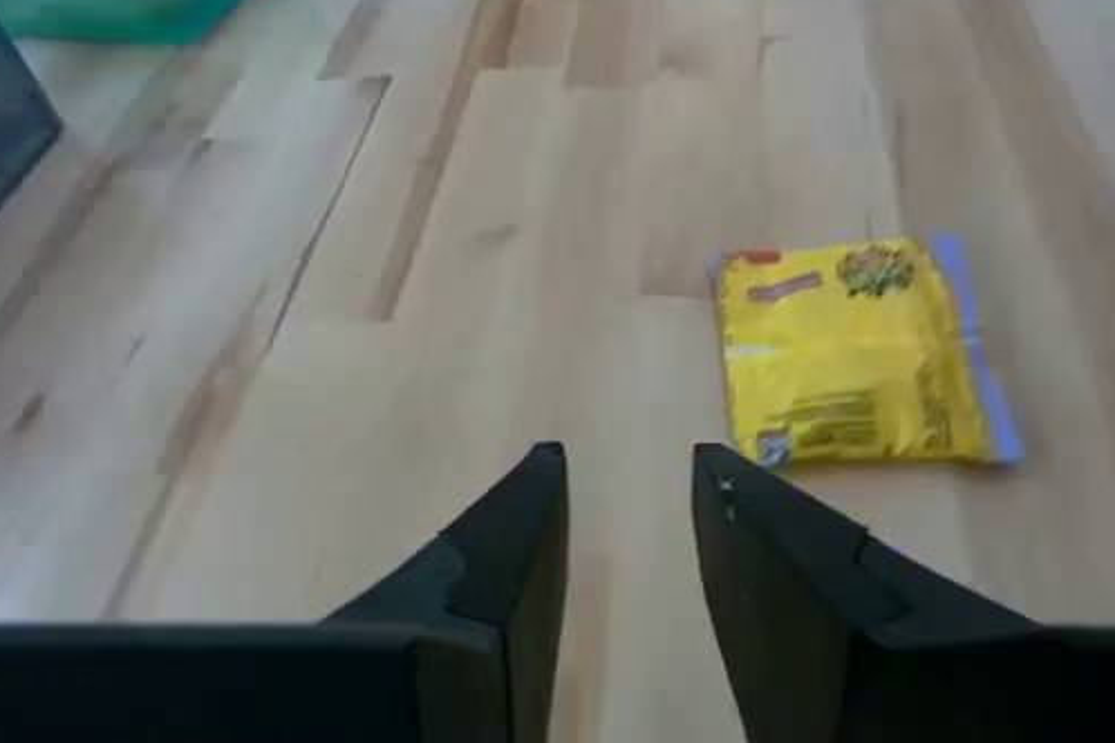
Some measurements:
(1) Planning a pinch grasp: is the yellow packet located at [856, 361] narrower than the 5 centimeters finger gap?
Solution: no
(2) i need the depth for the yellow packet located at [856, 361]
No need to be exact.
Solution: about 0.20 meters
